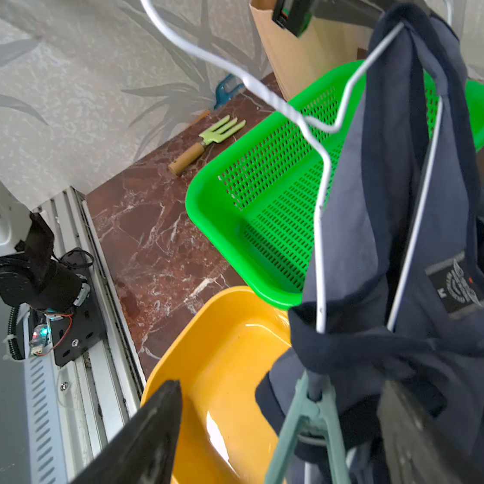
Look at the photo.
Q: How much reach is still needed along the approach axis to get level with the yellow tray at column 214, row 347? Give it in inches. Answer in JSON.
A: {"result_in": 7.3}
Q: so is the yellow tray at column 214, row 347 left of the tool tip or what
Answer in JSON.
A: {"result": true}
